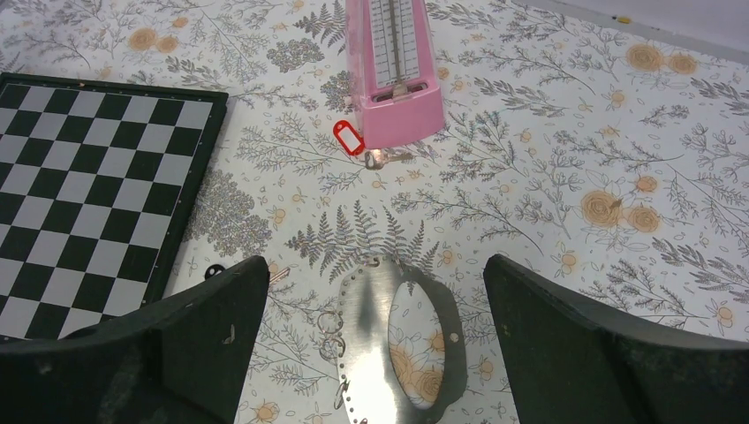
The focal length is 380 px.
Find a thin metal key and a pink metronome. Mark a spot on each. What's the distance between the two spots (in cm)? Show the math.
Thin metal key: pixel (378, 156), depth: about 42.5 cm
Pink metronome: pixel (397, 94), depth: about 37.2 cm
Difference across the image: about 5.5 cm
Depth difference = 42.5 - 37.2 = 5.3 cm
Total distance = sqrt(difference across the image^2 + depth difference^2) = sqrt(5.5^2 + 5.3^2) = 7.6 cm
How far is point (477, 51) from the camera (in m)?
0.462
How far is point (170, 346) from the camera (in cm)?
8.0
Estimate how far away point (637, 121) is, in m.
0.413
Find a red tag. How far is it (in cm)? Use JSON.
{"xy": [350, 139], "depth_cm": 43.1}
